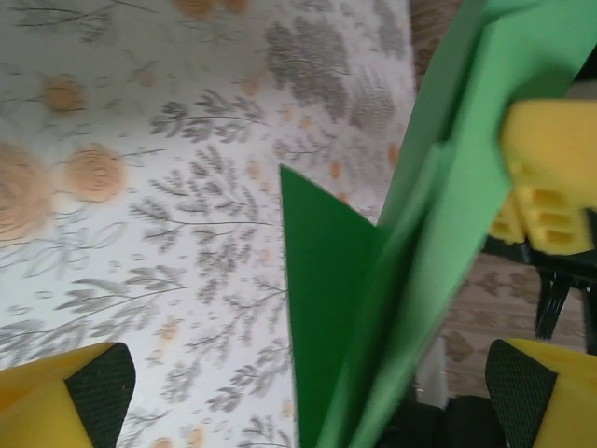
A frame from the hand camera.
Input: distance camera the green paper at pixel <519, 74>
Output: 110 mm
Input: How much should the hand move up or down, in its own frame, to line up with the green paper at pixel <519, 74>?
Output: 65 mm up
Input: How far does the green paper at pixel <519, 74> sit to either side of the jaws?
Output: 65 mm to the right
